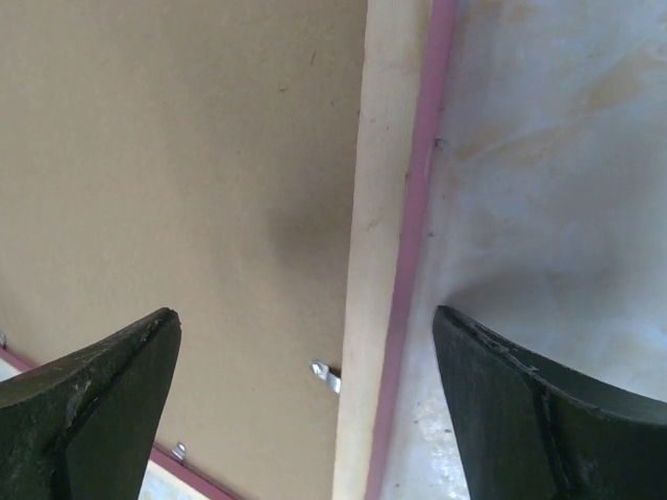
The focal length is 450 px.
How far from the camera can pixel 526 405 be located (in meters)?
0.086

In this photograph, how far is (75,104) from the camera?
20.1 centimetres

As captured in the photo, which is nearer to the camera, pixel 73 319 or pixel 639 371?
pixel 639 371

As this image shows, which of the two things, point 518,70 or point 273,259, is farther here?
point 273,259

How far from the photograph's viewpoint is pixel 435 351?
15.4 cm

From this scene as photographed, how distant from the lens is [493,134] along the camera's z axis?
11.9cm

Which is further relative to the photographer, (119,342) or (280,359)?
(280,359)

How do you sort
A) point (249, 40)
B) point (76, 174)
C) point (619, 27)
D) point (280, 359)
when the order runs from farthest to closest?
point (76, 174) > point (280, 359) > point (249, 40) > point (619, 27)

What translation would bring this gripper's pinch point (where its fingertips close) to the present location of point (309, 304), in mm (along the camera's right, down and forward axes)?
(-1, 0, 31)

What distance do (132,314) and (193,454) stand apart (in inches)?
4.17

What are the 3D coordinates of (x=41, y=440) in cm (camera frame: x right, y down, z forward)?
(-4.8, 3.1, 7.1)

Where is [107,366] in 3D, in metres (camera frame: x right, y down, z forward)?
(-0.049, 0.025, 0.095)

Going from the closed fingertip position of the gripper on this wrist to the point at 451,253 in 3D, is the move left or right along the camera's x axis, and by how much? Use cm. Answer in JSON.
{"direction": "right", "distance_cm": 4.5}

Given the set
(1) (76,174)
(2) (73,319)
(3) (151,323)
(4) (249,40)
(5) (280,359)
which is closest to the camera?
(3) (151,323)

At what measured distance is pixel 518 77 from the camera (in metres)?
0.111

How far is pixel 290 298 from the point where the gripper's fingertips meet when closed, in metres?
0.036

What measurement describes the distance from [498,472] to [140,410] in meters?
0.087

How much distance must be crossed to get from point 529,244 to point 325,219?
2.60 inches

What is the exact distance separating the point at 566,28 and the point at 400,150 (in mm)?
47

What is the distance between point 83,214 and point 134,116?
0.264 feet

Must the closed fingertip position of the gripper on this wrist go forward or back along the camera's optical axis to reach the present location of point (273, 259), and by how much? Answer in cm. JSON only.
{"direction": "forward", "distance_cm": 3.0}

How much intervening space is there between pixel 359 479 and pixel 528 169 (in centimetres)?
15.3

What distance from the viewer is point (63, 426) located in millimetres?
78

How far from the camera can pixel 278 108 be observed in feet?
0.488

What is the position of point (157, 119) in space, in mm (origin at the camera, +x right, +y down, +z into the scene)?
(-71, -53, 178)

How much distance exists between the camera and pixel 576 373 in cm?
9.3

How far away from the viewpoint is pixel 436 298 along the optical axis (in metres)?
0.149
